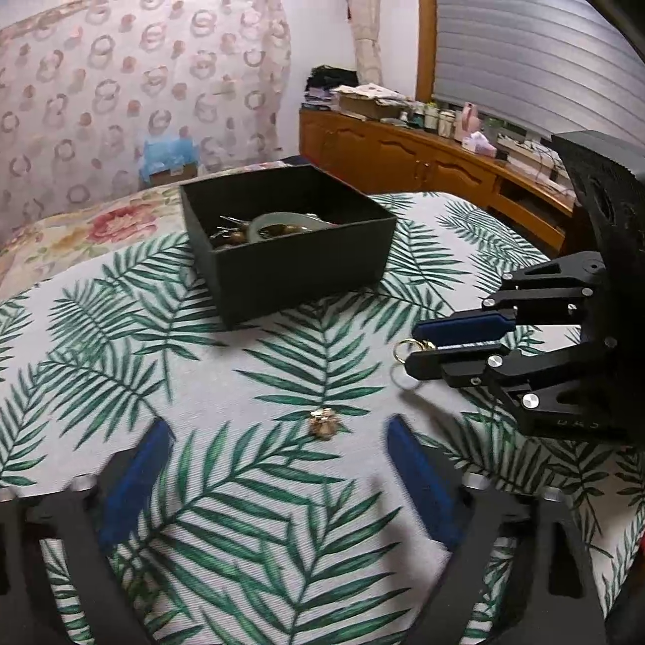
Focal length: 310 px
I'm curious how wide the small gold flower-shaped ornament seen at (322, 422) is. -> Around 1.7 cm.
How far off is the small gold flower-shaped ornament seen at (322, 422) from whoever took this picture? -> Around 14.5 cm.
